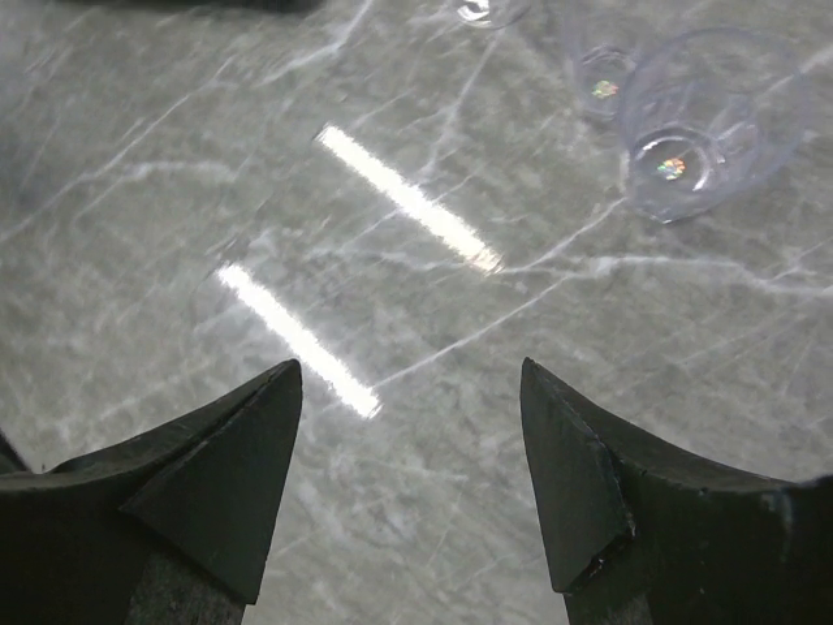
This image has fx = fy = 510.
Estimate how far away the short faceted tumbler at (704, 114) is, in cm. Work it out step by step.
Real span ~ 11.1 cm
Opposite edges: (667, 41), (743, 189)
Span in pixels = sqrt((743 - 667)**2 + (189 - 41)**2) = 166 px
Distance from the camera = focal length * real span / span in pixels = 510 * 11.1 / 166 = 34.1 cm
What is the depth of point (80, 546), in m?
0.056
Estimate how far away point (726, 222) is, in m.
0.320
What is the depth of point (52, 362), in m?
0.442
